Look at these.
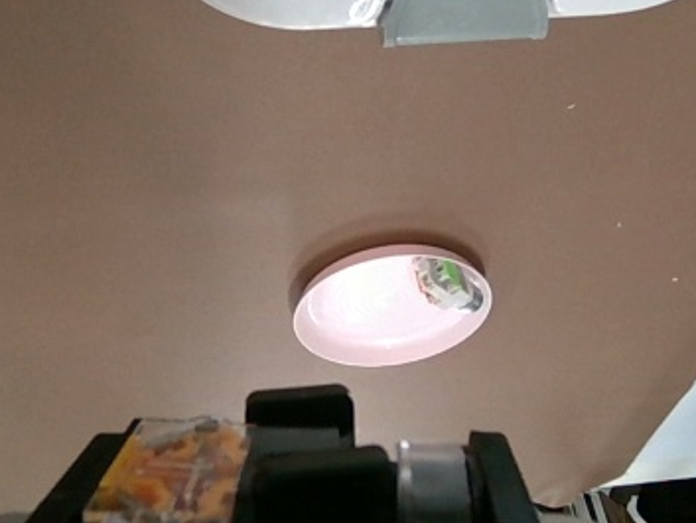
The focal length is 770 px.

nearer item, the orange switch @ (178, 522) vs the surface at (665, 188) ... the orange switch @ (178, 522)
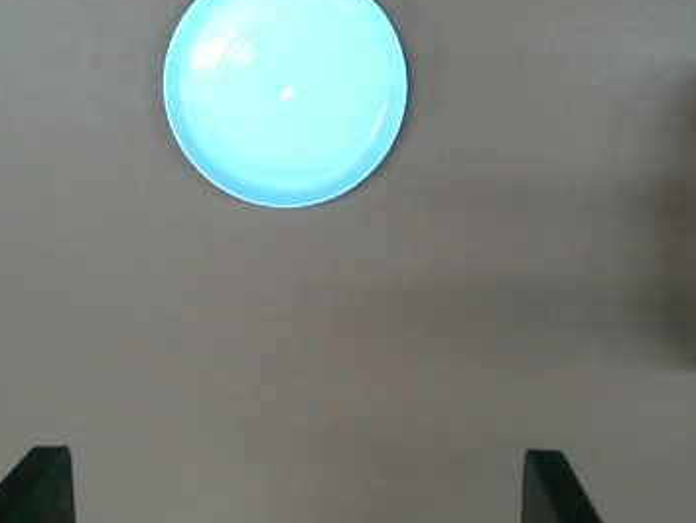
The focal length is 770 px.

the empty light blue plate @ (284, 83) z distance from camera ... 583 millimetres
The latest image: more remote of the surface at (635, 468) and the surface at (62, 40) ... the surface at (635, 468)
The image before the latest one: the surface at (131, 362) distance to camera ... 767 millimetres
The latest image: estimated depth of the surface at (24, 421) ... 638 millimetres
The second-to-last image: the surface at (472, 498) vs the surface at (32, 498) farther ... the surface at (32, 498)
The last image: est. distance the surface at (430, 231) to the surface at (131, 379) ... 273 millimetres
